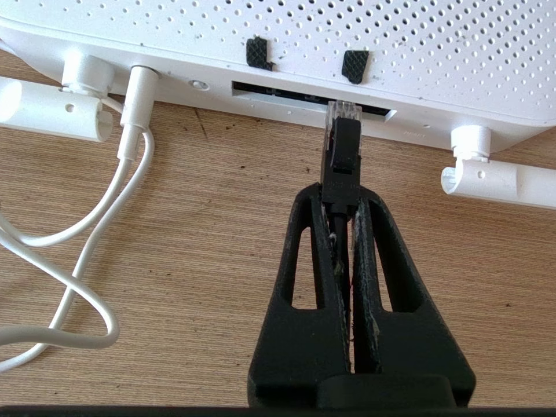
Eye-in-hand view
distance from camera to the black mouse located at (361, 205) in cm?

I can't see the black mouse here.

